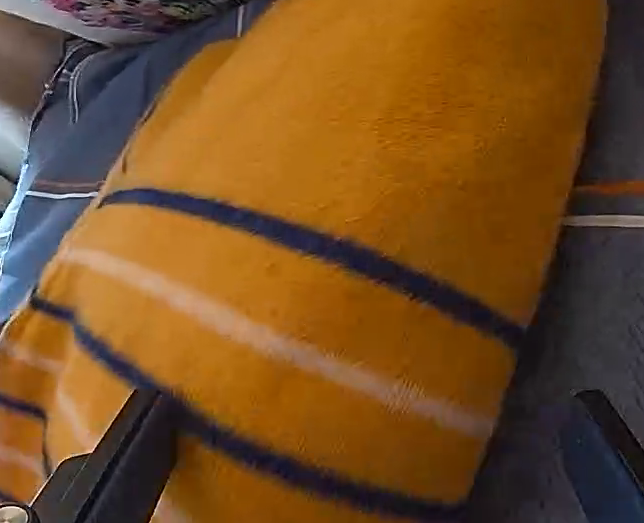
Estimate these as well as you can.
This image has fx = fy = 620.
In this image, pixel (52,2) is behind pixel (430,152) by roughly 226 millimetres.
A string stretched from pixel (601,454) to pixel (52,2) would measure 394 millimetres.
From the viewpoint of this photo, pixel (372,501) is 112 millimetres away.
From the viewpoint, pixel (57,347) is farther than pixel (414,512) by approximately 77 millimetres.
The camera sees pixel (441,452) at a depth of 117 millimetres.
